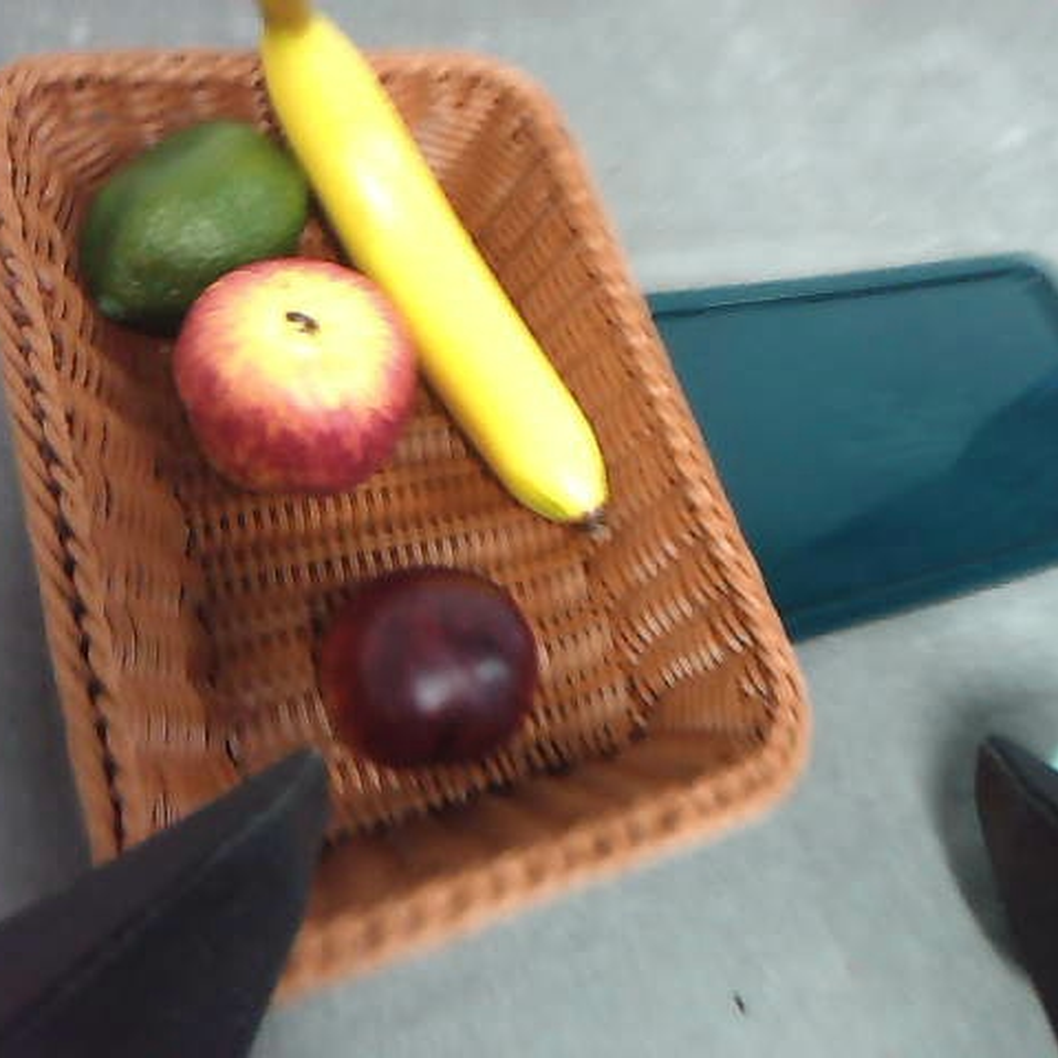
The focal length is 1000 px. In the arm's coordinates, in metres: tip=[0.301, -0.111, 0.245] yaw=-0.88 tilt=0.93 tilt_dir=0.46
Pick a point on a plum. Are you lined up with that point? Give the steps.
Plum: pixel (424, 664)
Going straight down, the gripper lands at: (450, 989)
Error right in the image ≈ -0.023 m
Error up in the image ≈ 0.071 m
Image right, in the arm's axes = (cos(yaw), sin(yaw)) = (cos(-0.88), sin(-0.88)) = (0.637, -0.771)
Image up, in the arm's axes = (-sin(yaw), cos(yaw)) = (0.771, 0.637)
Move = error right * image right + error up * image up = -0.023 * (0.637, -0.771) + 0.071 * (0.771, 0.637) = (0.040, 0.063) m
New position = tip + move = (0.301, -0.111) + (0.040, 0.063) = (0.341, -0.048) m
Distance to move = sqrt(0.040^2 + 0.063^2) = 0.075 m
Lined up (within 0.02 m)? 0.075 >= 0.02, so no
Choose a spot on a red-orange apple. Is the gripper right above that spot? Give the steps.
Red-orange apple: pixel (292, 371)
Going straight down, the gripper lands at: (450, 989)
Error right in the image ≈ -0.070 m
Error up in the image ≈ 0.149 m
Image right, in the arm's axes = (cos(yaw), sin(yaw)) = (cos(-0.88), sin(-0.88)) = (0.637, -0.771)
Image up, in the arm's axes = (-sin(yaw), cos(yaw)) = (0.771, 0.637)
Move = error right * image right + error up * image up = -0.070 * (0.637, -0.771) + 0.149 * (0.771, 0.637) = (0.070, 0.149) m
New position = tip + move = (0.301, -0.111) + (0.070, 0.149) = (0.371, 0.038) m
Distance to move = sqrt(0.070^2 + 0.149^2) = 0.165 m
Lined up (within 0.02 m)? 0.165 >= 0.02, so no
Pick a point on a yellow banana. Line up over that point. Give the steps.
Yellow banana: pixel (430, 265)
Going straight down, the gripper lands at: (450, 989)
Error right in the image ≈ -0.038 m
Error up in the image ≈ 0.217 m
Image right, in the arm's axes = (cos(yaw), sin(yaw)) = (cos(-0.88), sin(-0.88)) = (0.637, -0.771)
Image up, in the arm's axes = (-sin(yaw), cos(yaw)) = (0.771, 0.637)
Move = error right * image right + error up * image up = -0.038 * (0.637, -0.771) + 0.217 * (0.771, 0.637) = (0.143, 0.168) m
New position = tip + move = (0.301, -0.111) + (0.143, 0.168) = (0.444, 0.057) m
Distance to move = sqrt(0.143^2 + 0.168^2) = 0.221 m
Lined up already (within 0.02 m)? 0.221 >= 0.02, so no
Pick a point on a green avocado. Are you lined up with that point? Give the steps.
Green avocado: pixel (195, 214)
Going straight down, the gripper lands at: (450, 989)
Error right in the image ≈ -0.109 m
Error up in the image ≈ 0.208 m
Image right, in the arm's axes = (cos(yaw), sin(yaw)) = (cos(-0.88), sin(-0.88)) = (0.637, -0.771)
Image up, in the arm's axes = (-sin(yaw), cos(yaw)) = (0.771, 0.637)
Move = error right * image right + error up * image up = -0.109 * (0.637, -0.771) + 0.208 * (0.771, 0.637) = (0.091, 0.217) m
New position = tip + move = (0.301, -0.111) + (0.091, 0.217) = (0.392, 0.106) m
Distance to move = sqrt(0.091^2 + 0.217^2) = 0.235 m
Lined up (within 0.02 m)? 0.235 >= 0.02, so no
